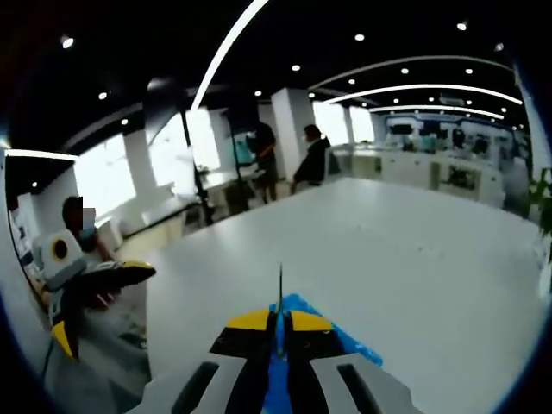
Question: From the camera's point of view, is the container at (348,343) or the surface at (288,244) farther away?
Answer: The surface at (288,244) is further.

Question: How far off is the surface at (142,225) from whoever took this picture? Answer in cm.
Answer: Maybe 319.2 cm.

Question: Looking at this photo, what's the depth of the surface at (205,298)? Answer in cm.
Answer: Maybe 34.2 cm.

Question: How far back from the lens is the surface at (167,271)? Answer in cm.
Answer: Somewhere near 46.0 cm.

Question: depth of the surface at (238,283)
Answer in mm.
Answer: 377 mm, roughly.

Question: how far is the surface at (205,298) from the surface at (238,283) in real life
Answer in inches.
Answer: About 3.2 in, straight-line.

